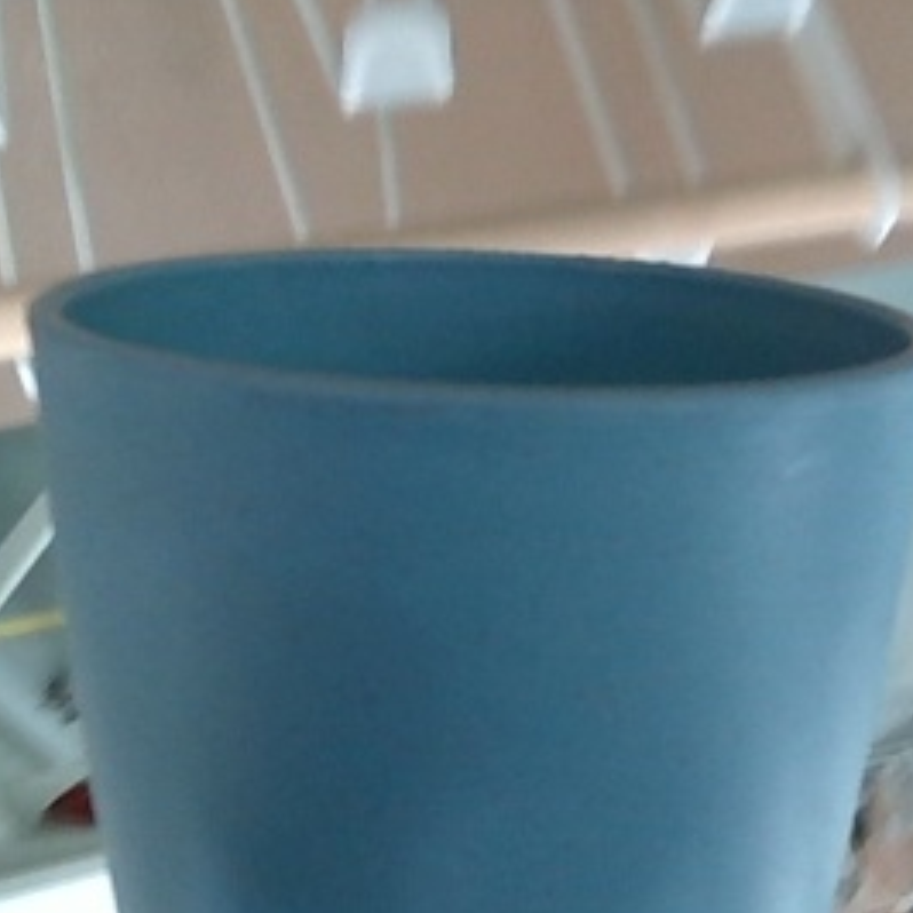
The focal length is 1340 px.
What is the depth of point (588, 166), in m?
0.536
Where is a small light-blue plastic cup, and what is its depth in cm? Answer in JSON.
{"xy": [482, 815], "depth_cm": 9.8}
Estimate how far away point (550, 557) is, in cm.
8.8
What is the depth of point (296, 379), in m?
0.084
